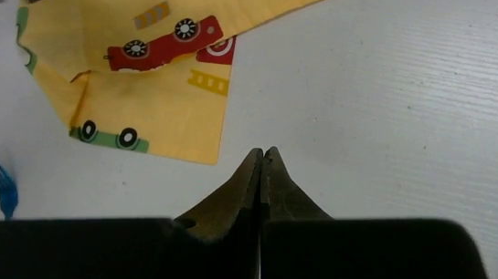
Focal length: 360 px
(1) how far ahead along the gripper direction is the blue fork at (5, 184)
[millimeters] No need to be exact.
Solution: 85
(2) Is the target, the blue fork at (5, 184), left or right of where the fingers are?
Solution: left
